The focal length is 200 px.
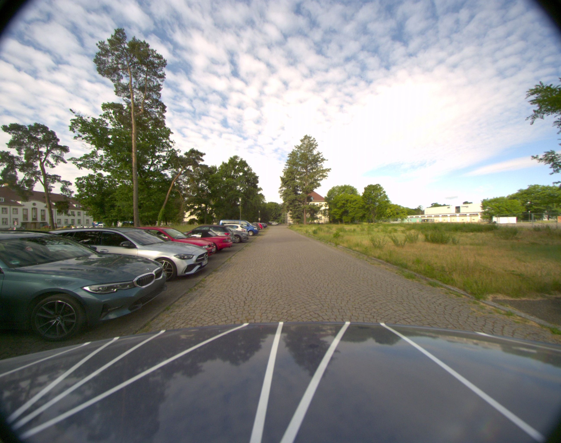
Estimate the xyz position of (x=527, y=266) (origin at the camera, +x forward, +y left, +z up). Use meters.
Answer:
(6.25, -7.82, -1.36)

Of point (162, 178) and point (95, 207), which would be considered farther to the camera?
point (95, 207)

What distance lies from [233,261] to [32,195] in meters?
55.9

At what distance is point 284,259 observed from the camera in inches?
340

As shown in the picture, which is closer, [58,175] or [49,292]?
[49,292]

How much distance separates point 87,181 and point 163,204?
3360cm

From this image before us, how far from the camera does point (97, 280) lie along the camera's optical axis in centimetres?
304

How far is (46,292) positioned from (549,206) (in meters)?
12.2

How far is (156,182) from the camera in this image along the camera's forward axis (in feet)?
145

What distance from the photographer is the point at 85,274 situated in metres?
3.23

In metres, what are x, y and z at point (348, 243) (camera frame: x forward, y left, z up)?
(12.74, -4.32, -1.24)

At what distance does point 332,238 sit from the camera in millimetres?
15426

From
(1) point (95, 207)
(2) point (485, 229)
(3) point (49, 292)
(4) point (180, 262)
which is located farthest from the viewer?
(1) point (95, 207)

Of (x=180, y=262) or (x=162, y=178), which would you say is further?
(x=162, y=178)

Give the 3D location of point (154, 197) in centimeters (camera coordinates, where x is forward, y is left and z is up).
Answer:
(4239, 2735, 566)

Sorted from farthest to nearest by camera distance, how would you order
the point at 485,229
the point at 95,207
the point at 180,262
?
the point at 95,207 → the point at 485,229 → the point at 180,262

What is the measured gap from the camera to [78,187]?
5879 centimetres

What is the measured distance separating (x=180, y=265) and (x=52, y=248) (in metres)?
2.39

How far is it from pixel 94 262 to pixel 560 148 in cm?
1458

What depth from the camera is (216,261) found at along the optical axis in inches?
350

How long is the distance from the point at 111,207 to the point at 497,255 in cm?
8016

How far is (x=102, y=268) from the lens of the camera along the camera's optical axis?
3546 mm

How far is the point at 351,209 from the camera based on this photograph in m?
64.0
